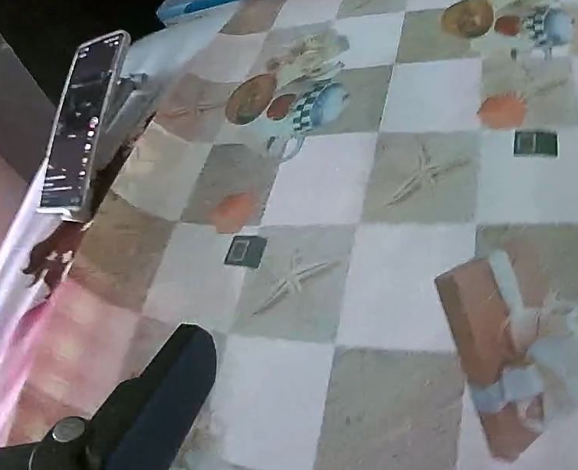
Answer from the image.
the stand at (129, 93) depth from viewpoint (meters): 0.428
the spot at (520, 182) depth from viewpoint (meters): 0.223
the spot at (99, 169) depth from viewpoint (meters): 0.386
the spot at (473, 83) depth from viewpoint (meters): 0.274
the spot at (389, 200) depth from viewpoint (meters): 0.251
